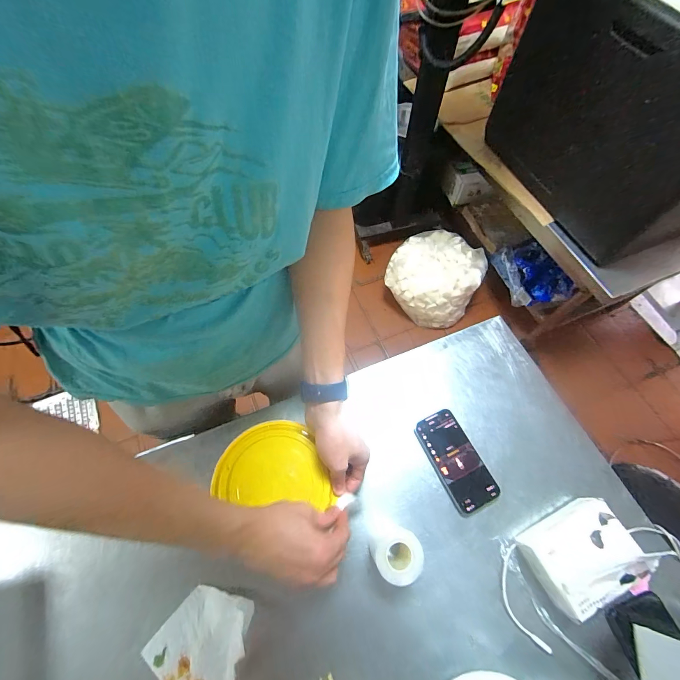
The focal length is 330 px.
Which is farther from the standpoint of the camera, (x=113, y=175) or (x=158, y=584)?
(x=158, y=584)

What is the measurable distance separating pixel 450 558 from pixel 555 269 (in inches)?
49.61

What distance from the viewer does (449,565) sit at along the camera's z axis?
45.3 cm

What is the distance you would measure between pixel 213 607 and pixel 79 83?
0.535 metres

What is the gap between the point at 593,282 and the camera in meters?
1.016

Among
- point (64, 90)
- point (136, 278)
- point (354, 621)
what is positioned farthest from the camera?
point (354, 621)

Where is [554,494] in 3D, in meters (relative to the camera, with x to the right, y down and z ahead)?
(0.323, 0.233, 0.491)

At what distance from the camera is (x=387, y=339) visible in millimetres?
1516

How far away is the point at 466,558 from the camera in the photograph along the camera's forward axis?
1.492ft

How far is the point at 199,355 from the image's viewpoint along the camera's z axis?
37.2 cm

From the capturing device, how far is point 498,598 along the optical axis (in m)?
0.436

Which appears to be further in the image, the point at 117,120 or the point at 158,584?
the point at 158,584

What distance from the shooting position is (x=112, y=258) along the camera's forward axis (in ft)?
0.709

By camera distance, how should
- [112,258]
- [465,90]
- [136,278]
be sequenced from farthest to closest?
1. [465,90]
2. [136,278]
3. [112,258]

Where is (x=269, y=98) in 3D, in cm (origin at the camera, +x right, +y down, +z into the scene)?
(-4.4, -14.8, 20.0)

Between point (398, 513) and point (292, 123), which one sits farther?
point (398, 513)

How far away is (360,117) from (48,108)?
21.3 centimetres

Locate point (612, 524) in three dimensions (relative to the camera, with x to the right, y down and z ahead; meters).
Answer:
(0.346, 0.234, 0.414)

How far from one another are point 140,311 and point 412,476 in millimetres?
425

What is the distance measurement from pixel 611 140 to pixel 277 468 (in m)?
1.196

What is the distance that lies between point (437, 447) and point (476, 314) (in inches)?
45.91

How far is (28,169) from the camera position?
0.512ft

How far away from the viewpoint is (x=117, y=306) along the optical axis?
0.865 feet
